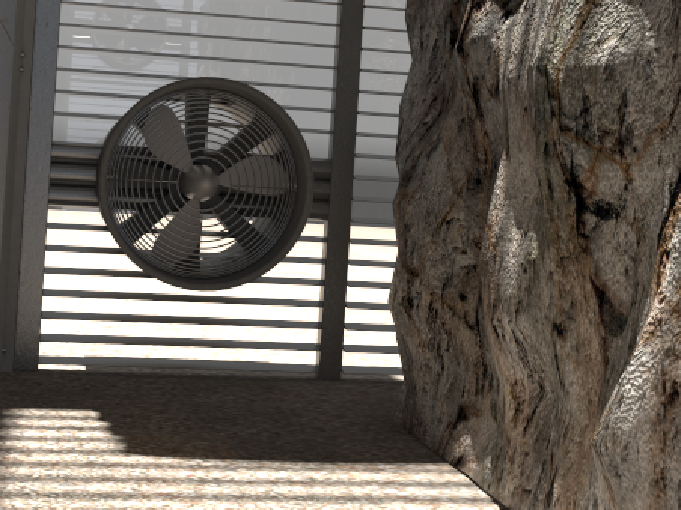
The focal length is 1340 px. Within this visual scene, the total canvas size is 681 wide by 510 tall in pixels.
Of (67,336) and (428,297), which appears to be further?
(67,336)

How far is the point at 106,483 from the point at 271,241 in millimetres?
3736

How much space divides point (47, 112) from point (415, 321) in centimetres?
399

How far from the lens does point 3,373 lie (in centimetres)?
1087

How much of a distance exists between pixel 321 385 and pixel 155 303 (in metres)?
1.58

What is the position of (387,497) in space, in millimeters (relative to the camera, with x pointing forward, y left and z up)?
(7433, -261, -1328)

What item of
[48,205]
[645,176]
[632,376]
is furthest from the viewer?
[48,205]

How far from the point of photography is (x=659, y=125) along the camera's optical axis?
563 centimetres

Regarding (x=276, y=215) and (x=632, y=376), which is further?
(x=276, y=215)

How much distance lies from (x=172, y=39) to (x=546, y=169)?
18.5 feet

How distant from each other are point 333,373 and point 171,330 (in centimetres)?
145

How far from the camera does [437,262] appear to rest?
28.1 feet

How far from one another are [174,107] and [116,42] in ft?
4.39

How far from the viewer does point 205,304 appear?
11.5m

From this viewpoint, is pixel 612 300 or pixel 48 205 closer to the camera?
pixel 612 300

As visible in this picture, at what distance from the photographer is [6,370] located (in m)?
11.0

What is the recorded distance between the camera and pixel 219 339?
455 inches

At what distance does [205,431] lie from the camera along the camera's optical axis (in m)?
9.00

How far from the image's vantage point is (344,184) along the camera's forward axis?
11.5m

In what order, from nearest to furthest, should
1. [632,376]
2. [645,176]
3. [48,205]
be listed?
[632,376] < [645,176] < [48,205]

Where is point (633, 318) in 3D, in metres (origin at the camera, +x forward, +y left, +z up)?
(5.81, -1.27, -0.27)

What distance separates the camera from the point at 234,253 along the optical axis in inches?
408

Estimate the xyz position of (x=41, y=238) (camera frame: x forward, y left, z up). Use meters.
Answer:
(11.07, 2.47, 0.14)
